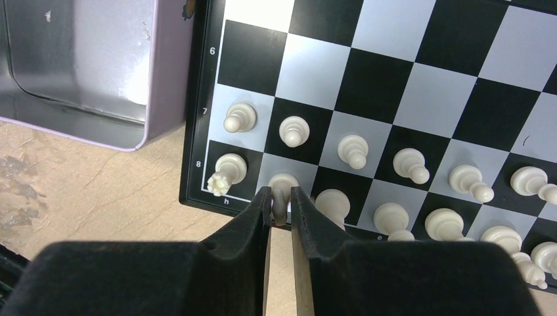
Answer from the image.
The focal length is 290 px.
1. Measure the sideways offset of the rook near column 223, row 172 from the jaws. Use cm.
Left 2.9 cm
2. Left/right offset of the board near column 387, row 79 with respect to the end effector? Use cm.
Right 5.3 cm
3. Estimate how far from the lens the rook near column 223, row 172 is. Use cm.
Approximately 14.5 cm
